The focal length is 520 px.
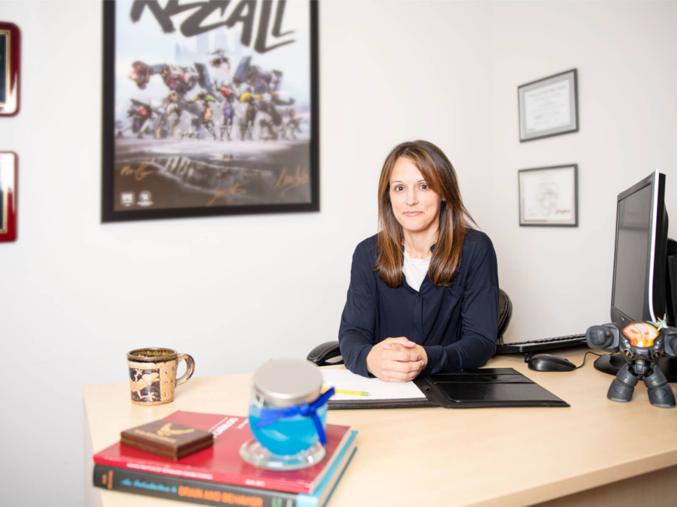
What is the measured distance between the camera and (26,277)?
2.01m

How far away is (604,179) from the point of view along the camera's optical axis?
2240 mm

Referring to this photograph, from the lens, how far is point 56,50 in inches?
79.9

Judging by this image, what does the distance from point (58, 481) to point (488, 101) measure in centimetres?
284

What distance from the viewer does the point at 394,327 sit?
69.6 inches

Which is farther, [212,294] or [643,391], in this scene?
[212,294]

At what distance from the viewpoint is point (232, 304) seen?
2.41m

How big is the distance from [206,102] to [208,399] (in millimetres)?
1533

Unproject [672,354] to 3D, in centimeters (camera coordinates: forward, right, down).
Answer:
(111, 70, 21)

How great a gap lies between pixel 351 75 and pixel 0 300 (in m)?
1.89

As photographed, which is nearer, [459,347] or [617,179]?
[459,347]

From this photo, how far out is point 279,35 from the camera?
2.45 metres

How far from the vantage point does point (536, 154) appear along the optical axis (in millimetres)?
2658

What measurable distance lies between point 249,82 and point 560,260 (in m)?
1.69

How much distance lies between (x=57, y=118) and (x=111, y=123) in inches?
7.9

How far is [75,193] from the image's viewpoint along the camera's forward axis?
6.86ft

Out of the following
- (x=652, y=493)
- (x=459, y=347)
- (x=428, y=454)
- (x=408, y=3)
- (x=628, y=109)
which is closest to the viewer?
(x=428, y=454)

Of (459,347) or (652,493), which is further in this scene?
(459,347)

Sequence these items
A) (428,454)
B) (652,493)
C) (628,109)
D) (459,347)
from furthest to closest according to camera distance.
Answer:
1. (628,109)
2. (459,347)
3. (652,493)
4. (428,454)

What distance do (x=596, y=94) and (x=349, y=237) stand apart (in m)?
1.29

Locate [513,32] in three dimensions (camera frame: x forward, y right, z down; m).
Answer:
(2.82, 0.94, -1.19)

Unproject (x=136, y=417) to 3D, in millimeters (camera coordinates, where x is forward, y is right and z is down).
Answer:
(1057, -419, 339)

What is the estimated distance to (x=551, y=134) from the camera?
8.29 ft
